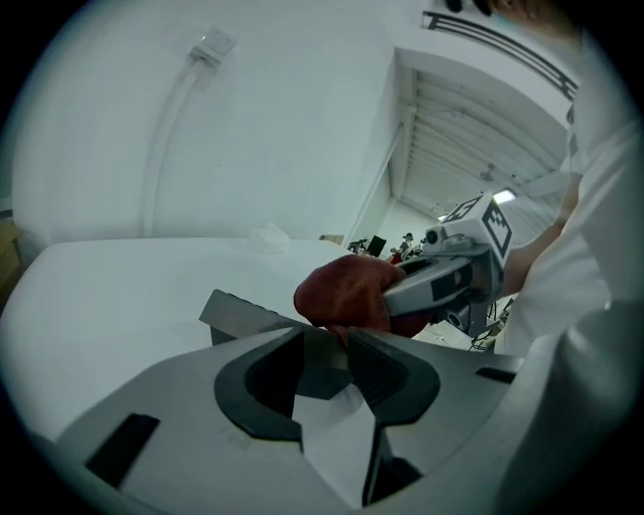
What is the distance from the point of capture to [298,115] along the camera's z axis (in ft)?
1.529

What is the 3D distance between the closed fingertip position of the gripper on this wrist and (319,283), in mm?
40

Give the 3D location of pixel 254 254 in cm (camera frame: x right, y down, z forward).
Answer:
(-20.1, -0.3, 41.4)

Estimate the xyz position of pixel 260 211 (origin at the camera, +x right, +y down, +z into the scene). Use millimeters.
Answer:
(-266, -184, 591)

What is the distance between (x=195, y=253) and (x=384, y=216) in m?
5.252

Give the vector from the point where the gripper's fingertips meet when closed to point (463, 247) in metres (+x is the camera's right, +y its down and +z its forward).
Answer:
(0.136, -0.062, 0.015)

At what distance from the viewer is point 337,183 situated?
1.043 metres

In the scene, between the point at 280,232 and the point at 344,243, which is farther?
the point at 344,243

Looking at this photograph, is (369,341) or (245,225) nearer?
(369,341)

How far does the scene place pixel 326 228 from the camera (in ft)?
4.200

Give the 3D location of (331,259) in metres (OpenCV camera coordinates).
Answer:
(0.033, 0.014, 0.668)

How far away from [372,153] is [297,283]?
1.552m

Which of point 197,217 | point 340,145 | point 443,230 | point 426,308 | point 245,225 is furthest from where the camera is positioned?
point 340,145

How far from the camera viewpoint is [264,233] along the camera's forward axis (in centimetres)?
44.2

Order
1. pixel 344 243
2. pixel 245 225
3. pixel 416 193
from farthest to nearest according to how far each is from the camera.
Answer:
pixel 416 193 > pixel 344 243 > pixel 245 225

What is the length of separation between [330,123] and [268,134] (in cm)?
39.8

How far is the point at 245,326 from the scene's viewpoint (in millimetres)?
101

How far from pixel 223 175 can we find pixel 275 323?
1.616 ft

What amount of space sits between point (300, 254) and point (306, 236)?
507 mm

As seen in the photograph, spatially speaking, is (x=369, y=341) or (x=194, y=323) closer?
(x=369, y=341)

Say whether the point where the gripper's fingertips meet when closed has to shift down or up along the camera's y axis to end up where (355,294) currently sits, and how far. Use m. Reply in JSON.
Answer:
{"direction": "up", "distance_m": 0.022}

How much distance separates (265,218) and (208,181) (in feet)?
0.968

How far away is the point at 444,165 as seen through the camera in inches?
86.67

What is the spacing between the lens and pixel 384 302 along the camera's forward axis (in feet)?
0.399

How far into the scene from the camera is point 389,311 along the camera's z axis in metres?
0.122

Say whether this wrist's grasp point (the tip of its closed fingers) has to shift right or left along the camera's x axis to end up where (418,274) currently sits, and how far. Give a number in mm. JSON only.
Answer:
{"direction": "right", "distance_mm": 81}

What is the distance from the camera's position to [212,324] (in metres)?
0.106
